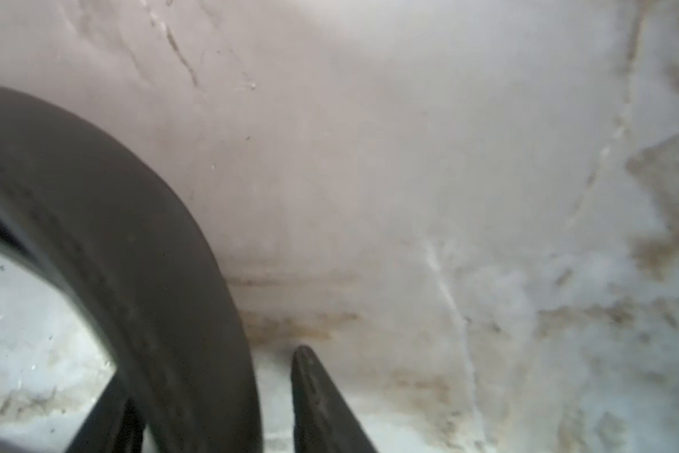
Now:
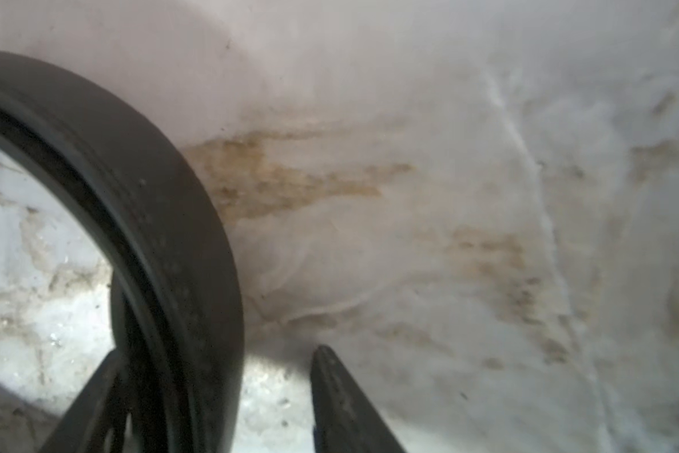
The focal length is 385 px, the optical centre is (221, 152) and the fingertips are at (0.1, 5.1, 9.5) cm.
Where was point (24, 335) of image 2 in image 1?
out of view
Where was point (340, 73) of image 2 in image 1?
[297, 230]
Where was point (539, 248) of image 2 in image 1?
[462, 387]
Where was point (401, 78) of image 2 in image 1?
[353, 239]
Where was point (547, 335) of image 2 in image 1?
out of view
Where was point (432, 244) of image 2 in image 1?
[373, 381]
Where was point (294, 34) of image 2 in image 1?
[256, 192]
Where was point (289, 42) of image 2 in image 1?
[251, 199]
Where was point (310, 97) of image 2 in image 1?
[270, 249]
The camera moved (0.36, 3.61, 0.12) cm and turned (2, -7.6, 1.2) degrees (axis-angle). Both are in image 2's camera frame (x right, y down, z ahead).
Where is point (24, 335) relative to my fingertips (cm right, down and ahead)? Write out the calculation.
Same point in image 1: out of view, so can't triangulate
Depth by eye: about 11.5 cm
Right of the camera: about -5.9 cm
Down from the camera: about 5.1 cm
Offset = (right, down, depth) - fingertips = (-5.9, 5.1, 11.5) - (0.1, 5.1, 9.5) = (-6.0, 0.0, 2.0) cm
Between the fingers? no
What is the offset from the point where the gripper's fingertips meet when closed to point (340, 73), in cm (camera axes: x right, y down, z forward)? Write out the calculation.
Same point in image 1: (297, 230)
Lens distortion: small
With the camera's turn undone = (297, 230) rotated by (-2, 7.6, -1.2) degrees = (355, 245)
Shift in y = 245 - 73 = 172 px
Pixels from centre = 245 - 152 = 93 px
Depth = (focal length * move down - pixels from centre * move ahead) / shift = (385 * 3.61 - 93 * 0.12) / 172 = (1389.85 - 11.16) / 172 = 1378.69 / 172 = 8.0 cm
Right of the camera = (x - centre x) * depth / focal length = (340 - 221) * 8.0 / 385 = 2.5 cm
Down from the camera = (y - centre y) * depth / focal length = (73 - 152) * 8.0 / 385 = -1.6 cm
Offset = (right, down, depth) - fingertips = (2.5, -1.6, 8.0) - (0.1, 5.1, 9.5) = (2.4, -6.7, -1.5) cm
Between the fingers? no
